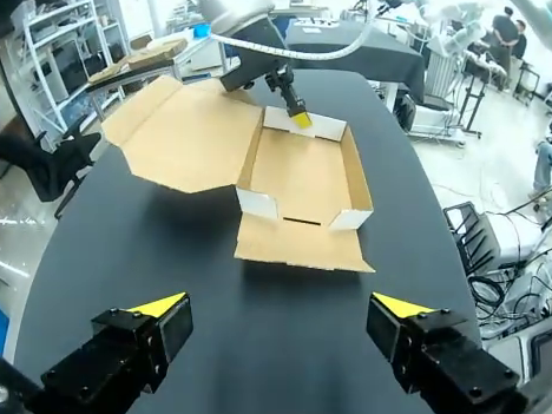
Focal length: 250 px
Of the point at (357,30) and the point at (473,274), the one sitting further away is the point at (357,30).
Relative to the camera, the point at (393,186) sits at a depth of 35.9 cm.
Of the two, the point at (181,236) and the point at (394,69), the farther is the point at (394,69).
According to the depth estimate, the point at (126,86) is 279.2 cm from the camera.
